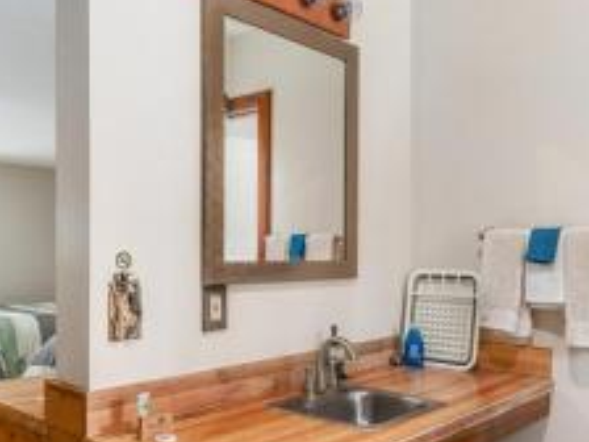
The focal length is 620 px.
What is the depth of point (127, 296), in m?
1.48
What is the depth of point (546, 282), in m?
2.04
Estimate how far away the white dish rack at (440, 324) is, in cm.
231.2
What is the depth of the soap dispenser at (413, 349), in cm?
228.9
